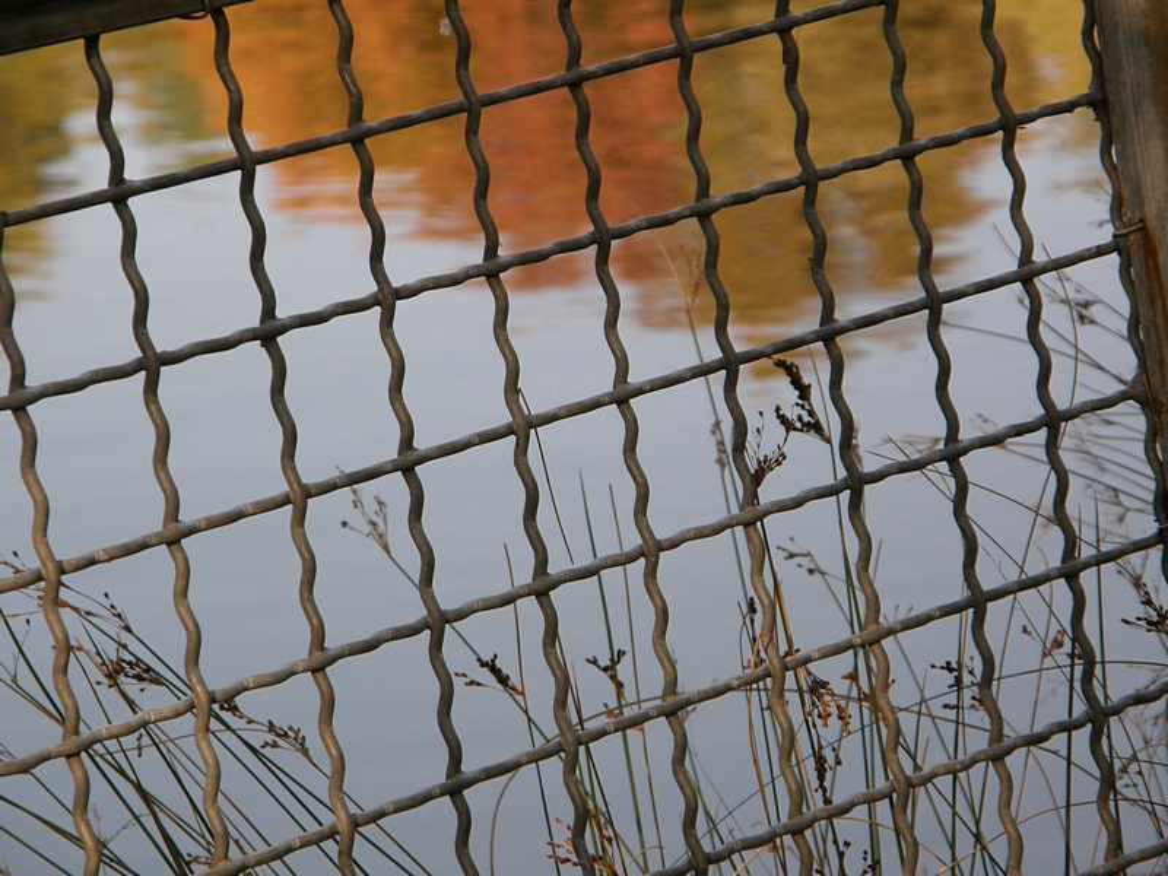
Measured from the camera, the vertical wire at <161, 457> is 627 mm away.
